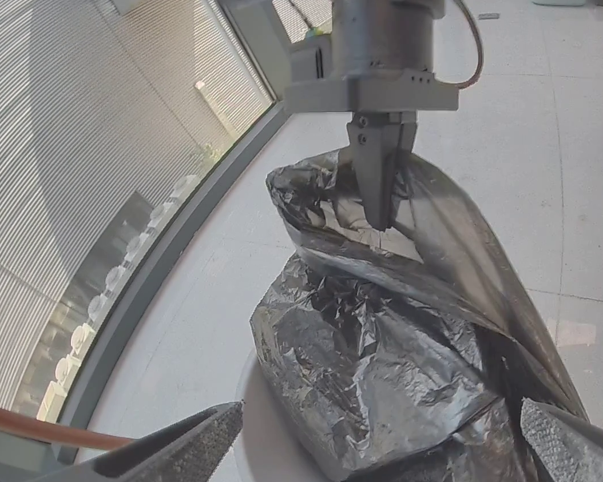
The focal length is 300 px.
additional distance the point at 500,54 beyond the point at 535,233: 44 cm
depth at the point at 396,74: 14 cm
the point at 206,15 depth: 92 cm
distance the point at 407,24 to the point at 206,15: 111 cm
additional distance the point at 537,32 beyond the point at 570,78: 27 cm
